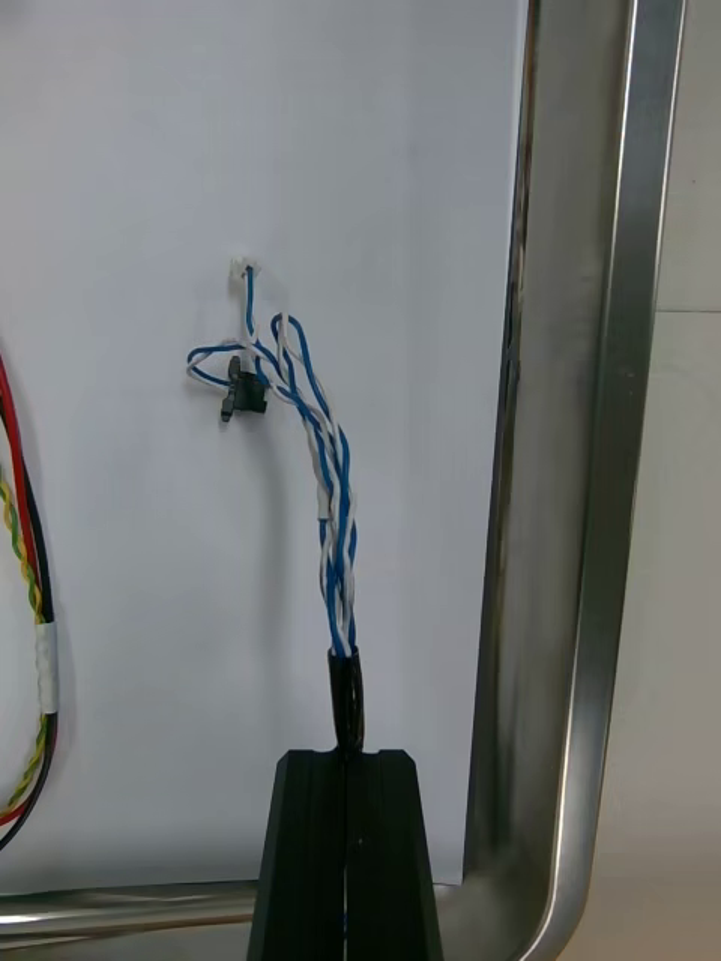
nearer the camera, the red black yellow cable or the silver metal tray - The silver metal tray.
